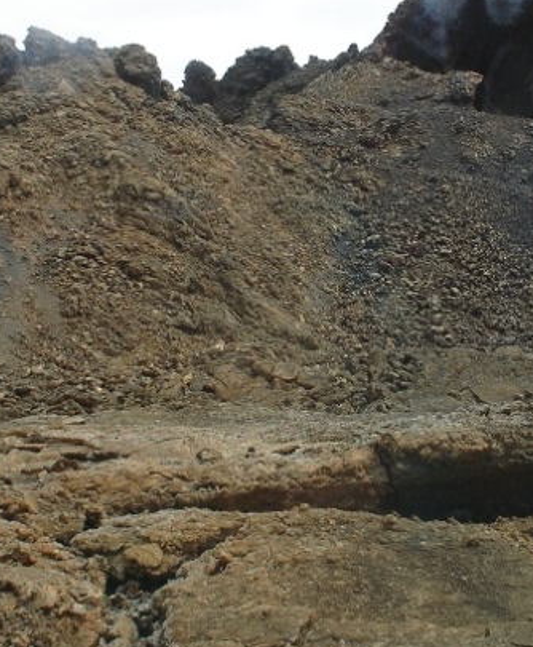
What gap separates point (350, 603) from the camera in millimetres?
6003

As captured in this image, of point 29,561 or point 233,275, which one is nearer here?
point 29,561

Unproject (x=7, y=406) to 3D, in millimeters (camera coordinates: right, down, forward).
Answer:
(-1965, 625, 8326)

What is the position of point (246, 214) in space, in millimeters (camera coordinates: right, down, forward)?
(-224, -1222, 12015)

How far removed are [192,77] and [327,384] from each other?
10.5m

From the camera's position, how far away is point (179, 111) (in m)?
12.9

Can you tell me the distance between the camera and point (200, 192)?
1176cm

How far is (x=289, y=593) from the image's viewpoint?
19.7 feet

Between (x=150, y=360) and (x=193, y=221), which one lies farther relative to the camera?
(x=193, y=221)

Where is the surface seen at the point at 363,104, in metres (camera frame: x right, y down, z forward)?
(1.46, -3.31, 15.98)

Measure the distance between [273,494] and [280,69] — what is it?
13.1 m

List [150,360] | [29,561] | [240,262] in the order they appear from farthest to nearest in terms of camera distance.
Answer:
[240,262]
[150,360]
[29,561]

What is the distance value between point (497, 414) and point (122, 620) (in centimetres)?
314

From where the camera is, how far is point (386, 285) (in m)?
11.7

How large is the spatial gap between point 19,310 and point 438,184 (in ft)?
21.1

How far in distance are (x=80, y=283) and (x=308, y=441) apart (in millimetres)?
3355

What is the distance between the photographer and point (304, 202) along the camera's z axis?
12873mm

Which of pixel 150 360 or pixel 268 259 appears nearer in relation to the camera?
pixel 150 360

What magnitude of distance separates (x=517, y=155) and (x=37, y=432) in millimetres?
9236

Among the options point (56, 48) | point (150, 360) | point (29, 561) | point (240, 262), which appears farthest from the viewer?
point (56, 48)

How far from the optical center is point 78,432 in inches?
290

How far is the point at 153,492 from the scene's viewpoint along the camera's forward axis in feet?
21.9

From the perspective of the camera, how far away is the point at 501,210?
1329 centimetres
